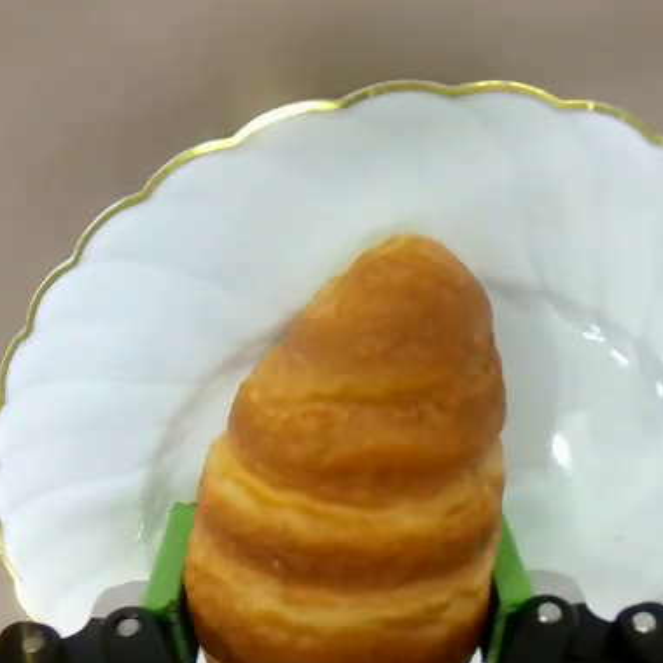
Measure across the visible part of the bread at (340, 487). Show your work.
Physical span: about 5.5 cm
Edges: (206, 461), (500, 518)
Span in the image = sqrt((500 - 206)^2 + (518 - 461)^2) = 299 px
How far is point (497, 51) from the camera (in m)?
0.108
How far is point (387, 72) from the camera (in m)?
0.112
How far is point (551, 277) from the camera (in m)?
0.113
